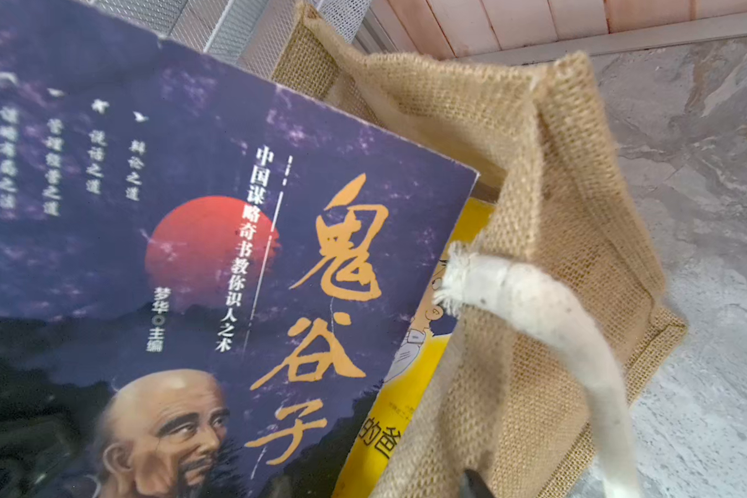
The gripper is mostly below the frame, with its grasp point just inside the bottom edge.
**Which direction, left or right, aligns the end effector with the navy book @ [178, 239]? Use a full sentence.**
In this image, the navy book @ [178, 239] sits on the gripper's left.

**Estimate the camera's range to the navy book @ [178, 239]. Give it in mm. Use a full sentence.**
In this image, the depth of the navy book @ [178, 239] is roughly 98 mm.

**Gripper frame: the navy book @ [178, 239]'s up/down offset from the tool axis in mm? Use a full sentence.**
Measured in the wrist cam image, the navy book @ [178, 239]'s vertical distance from the end effector's aim line is 53 mm up.

